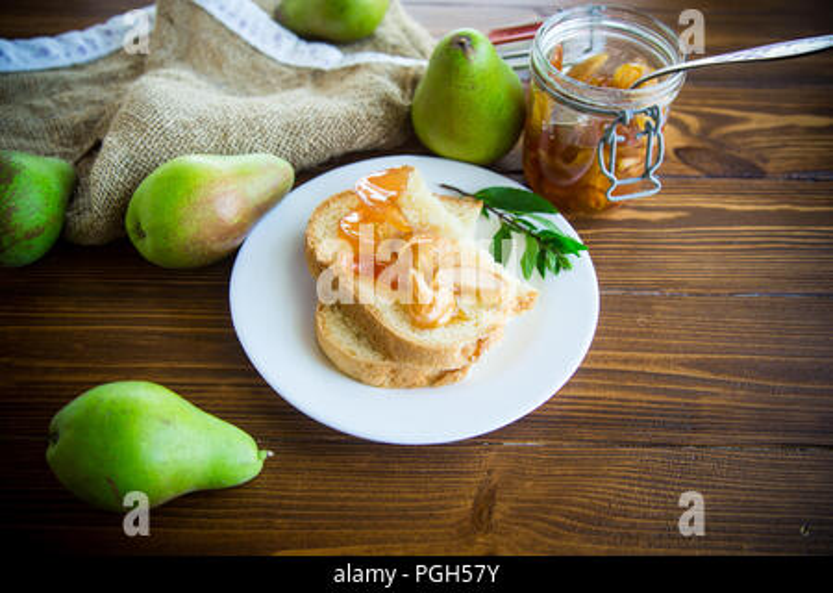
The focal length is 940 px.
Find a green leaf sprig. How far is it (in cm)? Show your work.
Location: (530, 227)
Edges: (443, 184), (571, 267)
Apparent size = √((571 − 443)² + (267 − 184)²) = 153 px
True size ≈ 8.5 cm
Distance from the camera = focal length × true size ÷ apparent size = 940 × 8.5 ÷ 153 = 52.2 cm
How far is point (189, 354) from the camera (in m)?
0.499
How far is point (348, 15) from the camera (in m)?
0.610
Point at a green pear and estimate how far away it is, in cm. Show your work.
Location: (145, 447)
Edges: (50, 440), (269, 454)
Apparent size = √((269 − 50)² + (454 − 440)²) = 219 px
True size ≈ 9.7 cm
Distance from the camera = focal length × true size ÷ apparent size = 940 × 9.7 ÷ 219 = 41.6 cm
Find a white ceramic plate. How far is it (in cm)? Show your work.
Location: (400, 412)
Edges: (230, 290), (578, 364)
Apparent size = √((578 − 230)² + (364 − 290)²) = 356 px
True size ≈ 18.0 cm
Distance from the camera = focal length × true size ÷ apparent size = 940 × 18.0 ÷ 356 = 47.5 cm
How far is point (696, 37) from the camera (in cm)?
66.7
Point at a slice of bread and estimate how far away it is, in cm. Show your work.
Location: (395, 314)
Edges: (313, 214), (498, 338)
Apparent size = √((498 − 313)² + (338 − 214)²) = 223 px
True size ≈ 11.4 cm
Distance from the camera = focal length × true size ÷ apparent size = 940 × 11.4 ÷ 223 = 48.1 cm
